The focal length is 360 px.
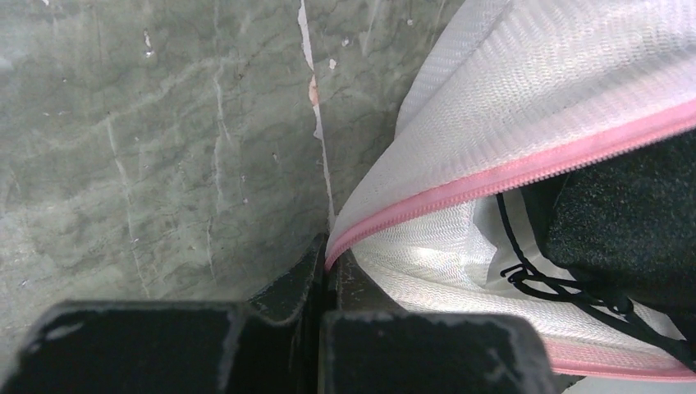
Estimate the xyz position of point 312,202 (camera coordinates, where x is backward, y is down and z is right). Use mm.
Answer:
(-144, 1, -14)

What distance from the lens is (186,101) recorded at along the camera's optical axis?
0.111 meters

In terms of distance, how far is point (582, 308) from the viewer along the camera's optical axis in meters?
0.147

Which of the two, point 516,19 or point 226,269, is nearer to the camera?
point 516,19

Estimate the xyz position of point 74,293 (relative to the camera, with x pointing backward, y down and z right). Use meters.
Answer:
(-0.115, 0.031, -0.090)

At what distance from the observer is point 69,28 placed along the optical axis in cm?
9.3

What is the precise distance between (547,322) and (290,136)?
134 millimetres

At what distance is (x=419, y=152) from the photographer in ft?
0.322

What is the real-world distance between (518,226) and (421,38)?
9.1 centimetres

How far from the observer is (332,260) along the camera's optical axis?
0.110 metres

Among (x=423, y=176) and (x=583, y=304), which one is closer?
(x=423, y=176)

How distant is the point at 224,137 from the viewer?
0.120 metres

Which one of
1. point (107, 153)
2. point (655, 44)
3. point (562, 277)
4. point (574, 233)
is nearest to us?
point (655, 44)

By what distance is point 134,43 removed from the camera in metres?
0.100

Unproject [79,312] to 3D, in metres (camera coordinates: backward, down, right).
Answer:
(-0.034, 0.011, -0.026)

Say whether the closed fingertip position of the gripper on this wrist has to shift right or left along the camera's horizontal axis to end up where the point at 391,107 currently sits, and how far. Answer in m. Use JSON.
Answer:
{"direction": "right", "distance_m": 0.024}

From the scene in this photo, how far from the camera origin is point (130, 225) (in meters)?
0.116

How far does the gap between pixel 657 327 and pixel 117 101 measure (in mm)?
206

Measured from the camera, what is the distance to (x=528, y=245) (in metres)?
0.160

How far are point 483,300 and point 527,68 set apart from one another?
10.3 cm

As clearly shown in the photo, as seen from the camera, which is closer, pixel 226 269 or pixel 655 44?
pixel 655 44

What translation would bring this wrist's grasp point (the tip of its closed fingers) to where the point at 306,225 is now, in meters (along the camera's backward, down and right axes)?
(0.003, -0.007, -0.011)

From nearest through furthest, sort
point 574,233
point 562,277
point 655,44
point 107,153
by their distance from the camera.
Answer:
point 655,44 → point 107,153 → point 574,233 → point 562,277

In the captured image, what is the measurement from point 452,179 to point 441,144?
0.043ft

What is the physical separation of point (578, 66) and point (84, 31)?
0.414ft

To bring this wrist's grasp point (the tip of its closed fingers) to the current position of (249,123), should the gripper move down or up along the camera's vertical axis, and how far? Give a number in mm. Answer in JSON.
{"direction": "up", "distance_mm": 44}

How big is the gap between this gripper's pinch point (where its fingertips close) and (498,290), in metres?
0.078
